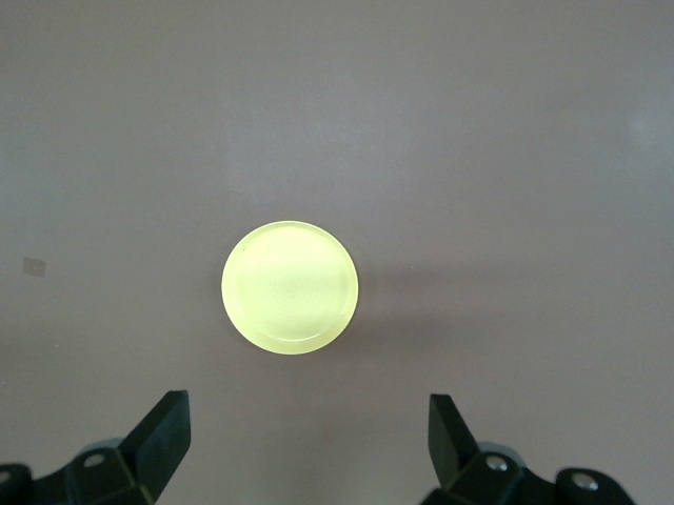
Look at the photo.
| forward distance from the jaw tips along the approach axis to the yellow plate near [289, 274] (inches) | 15.9 |
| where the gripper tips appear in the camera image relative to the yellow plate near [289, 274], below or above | below |
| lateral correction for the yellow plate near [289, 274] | left |
